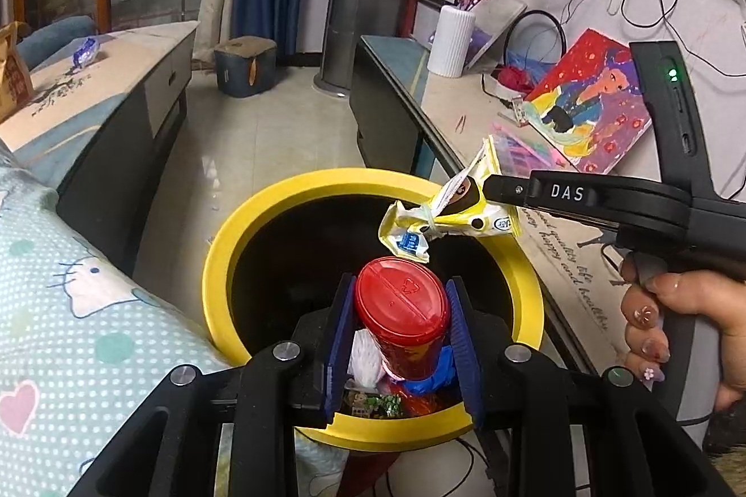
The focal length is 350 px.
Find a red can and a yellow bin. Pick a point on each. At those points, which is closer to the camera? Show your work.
Red can: pixel (400, 299), depth ≈ 10.5 cm
Yellow bin: pixel (277, 261), depth ≈ 31.8 cm
Depths: 10.5 < 31.8
Closer: red can
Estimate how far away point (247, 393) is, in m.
0.060
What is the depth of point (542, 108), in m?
0.735
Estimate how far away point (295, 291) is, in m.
0.355
